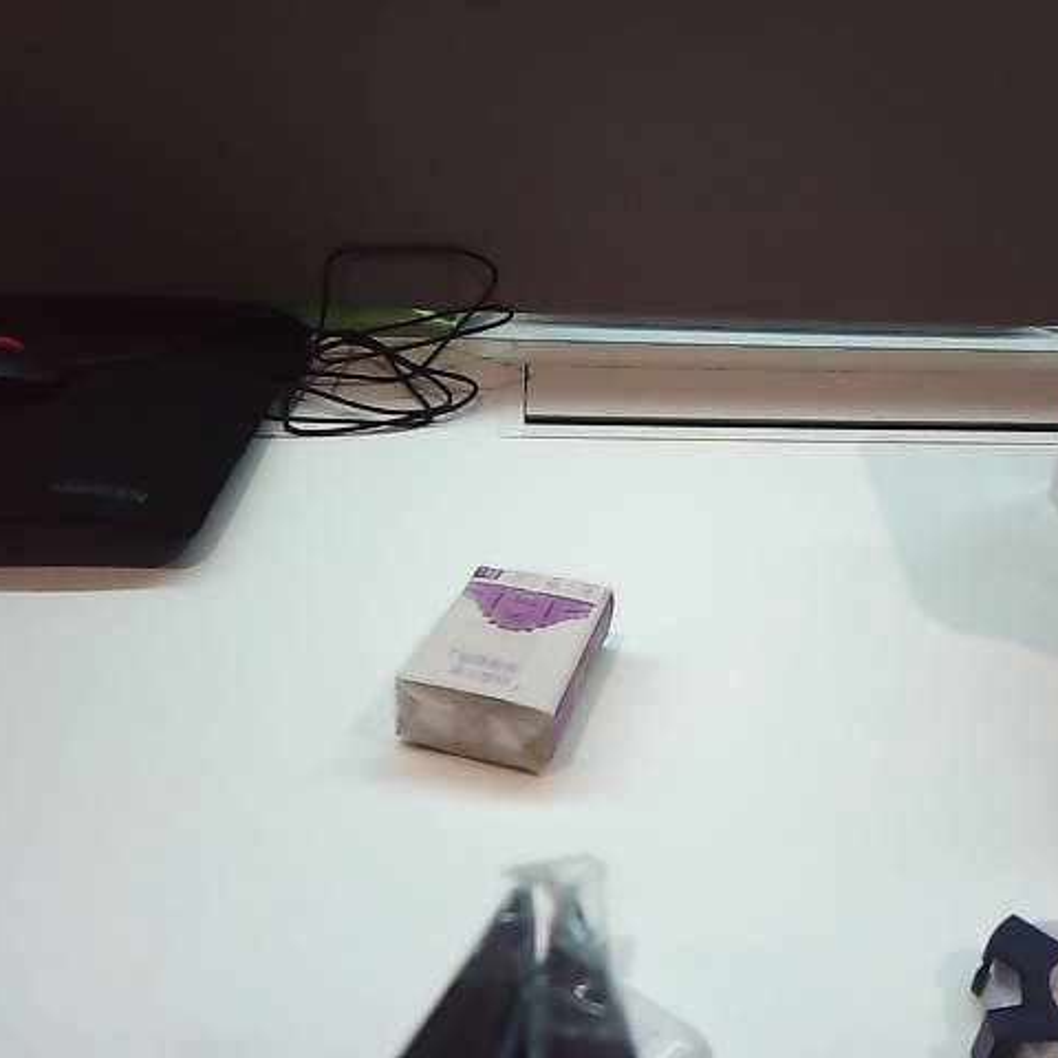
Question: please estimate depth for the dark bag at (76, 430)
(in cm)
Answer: Looks like 46.0 centimetres.

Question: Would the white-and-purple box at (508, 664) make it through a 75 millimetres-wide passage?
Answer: yes

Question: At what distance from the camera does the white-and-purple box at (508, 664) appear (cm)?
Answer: The depth is 33.4 centimetres.

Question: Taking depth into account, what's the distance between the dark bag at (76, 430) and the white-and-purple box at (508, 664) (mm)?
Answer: About 265 millimetres, straight-line.

